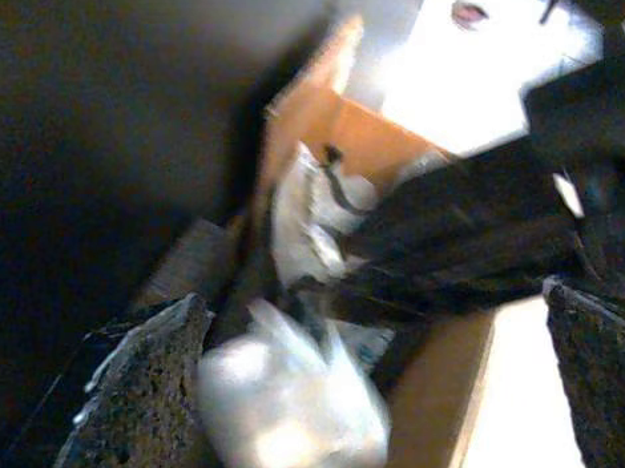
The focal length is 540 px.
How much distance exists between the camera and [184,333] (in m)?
0.10

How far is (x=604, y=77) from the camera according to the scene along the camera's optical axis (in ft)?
0.34

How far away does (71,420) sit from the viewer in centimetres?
6.3

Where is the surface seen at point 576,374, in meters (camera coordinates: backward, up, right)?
(-0.093, -0.025, 0.046)

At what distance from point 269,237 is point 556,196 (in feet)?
0.81

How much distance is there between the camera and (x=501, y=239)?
0.12 metres

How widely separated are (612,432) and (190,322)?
72 mm

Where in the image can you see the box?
(426,418)

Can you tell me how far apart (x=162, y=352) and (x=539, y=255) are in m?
0.09

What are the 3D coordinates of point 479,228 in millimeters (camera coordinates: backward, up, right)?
(-120, 1, 37)

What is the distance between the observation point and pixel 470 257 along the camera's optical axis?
0.412 ft

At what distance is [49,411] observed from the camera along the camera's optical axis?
0.06m

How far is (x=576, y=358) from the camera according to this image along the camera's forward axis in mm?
92

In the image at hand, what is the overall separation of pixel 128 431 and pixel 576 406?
7.4 centimetres

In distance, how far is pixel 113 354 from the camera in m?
0.07
